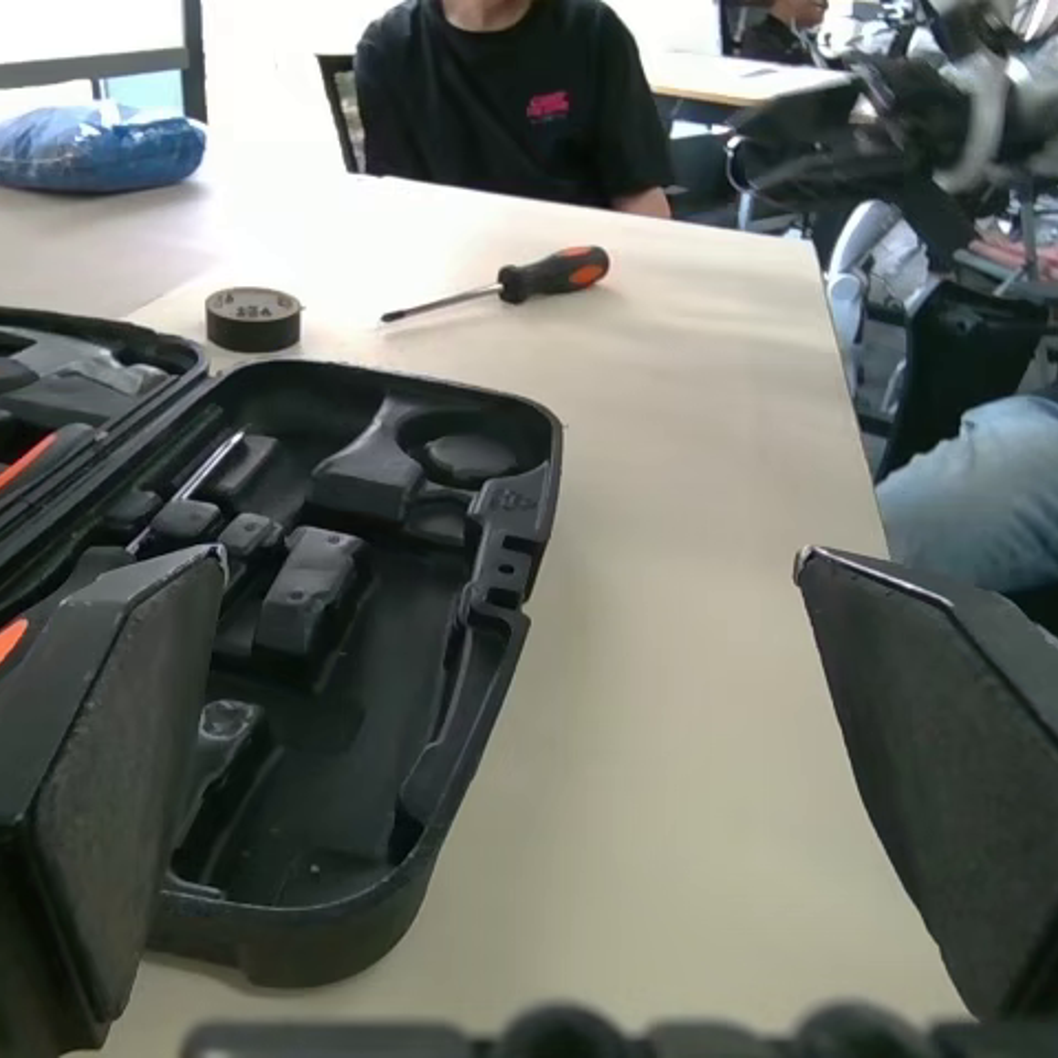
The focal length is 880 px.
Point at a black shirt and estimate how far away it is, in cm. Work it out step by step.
Pixel: (510, 100)
Edges: (360, 109), (655, 109)
Apparent size = 655 - 360 = 295 px
Actual size ≈ 36.3 cm
Distance from the camera = focal length × actual size / apparent size = 880 × 36.3 / 295 = 108.3 cm
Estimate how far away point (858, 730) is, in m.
0.091
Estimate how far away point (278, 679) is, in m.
0.235
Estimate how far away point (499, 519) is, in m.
0.282
